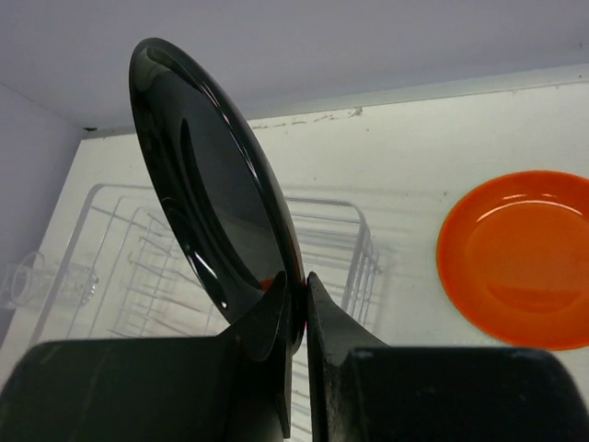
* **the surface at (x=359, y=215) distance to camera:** 16 inches
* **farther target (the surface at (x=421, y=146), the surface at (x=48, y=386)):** the surface at (x=421, y=146)
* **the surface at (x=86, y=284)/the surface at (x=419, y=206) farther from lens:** the surface at (x=86, y=284)
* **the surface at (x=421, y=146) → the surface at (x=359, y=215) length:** 4 inches
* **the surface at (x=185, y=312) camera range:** 19 inches
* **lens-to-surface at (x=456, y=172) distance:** 15 inches
